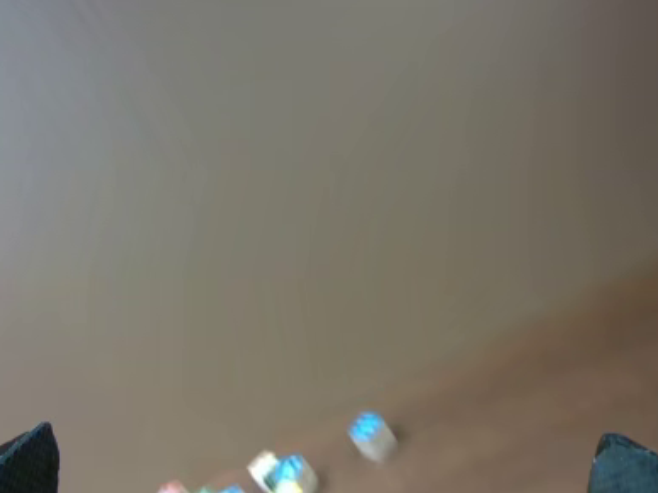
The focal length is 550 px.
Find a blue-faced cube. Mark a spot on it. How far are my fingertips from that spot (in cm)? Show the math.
Where the fingertips would meet: at (323, 459), depth ≈ 9.5 cm
Blue-faced cube: at (369, 430), depth ≈ 55.8 cm
Forward = object depth − fingertip depth = 55.8 − 9.5 = 46.3 cm
Right of the fingertips ≈ 4.6 cm
Down from the fingertips ≈ 14.2 cm
Distance = √(forward² + right² + down²) = √(46.3² + 4.6² + 14.2²) = 48.6 cm
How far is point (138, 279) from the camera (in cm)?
67.2
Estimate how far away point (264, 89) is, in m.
0.588
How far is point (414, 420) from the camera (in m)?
0.569
